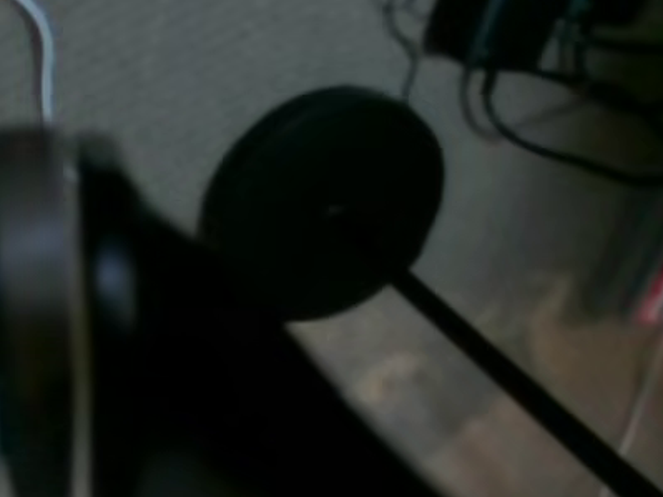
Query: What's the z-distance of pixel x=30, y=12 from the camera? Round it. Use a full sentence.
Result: Pixel x=30, y=12 has a depth from the camera of 58 cm.
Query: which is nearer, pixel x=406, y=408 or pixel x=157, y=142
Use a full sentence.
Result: Of pixel x=406, y=408 and pixel x=157, y=142, the one in front from the camera's view is pixel x=157, y=142.
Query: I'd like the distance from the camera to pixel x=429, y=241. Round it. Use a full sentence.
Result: Along the camera's viewing axis, pixel x=429, y=241 is 87 cm out.
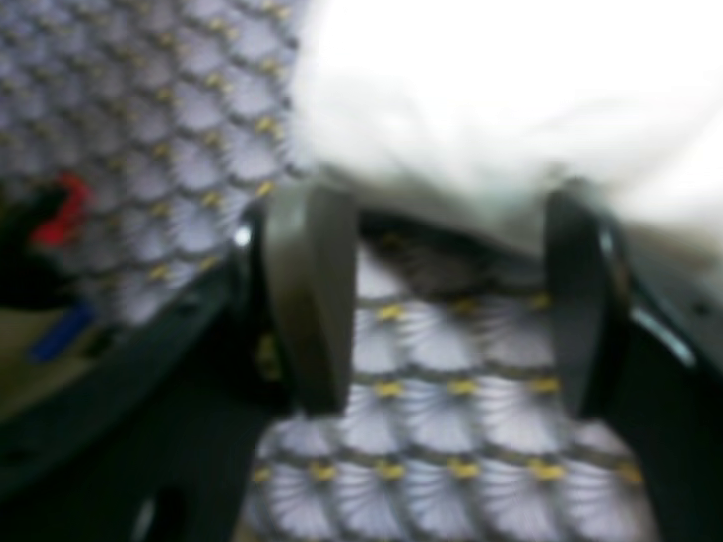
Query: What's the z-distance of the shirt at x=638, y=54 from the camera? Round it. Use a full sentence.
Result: The shirt at x=638, y=54 has a depth from the camera of 11 cm.
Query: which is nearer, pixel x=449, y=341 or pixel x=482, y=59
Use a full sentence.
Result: Of pixel x=449, y=341 and pixel x=482, y=59, the one in front from the camera's view is pixel x=482, y=59.
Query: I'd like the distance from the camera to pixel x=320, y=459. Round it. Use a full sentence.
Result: Along the camera's viewing axis, pixel x=320, y=459 is 20 cm out.
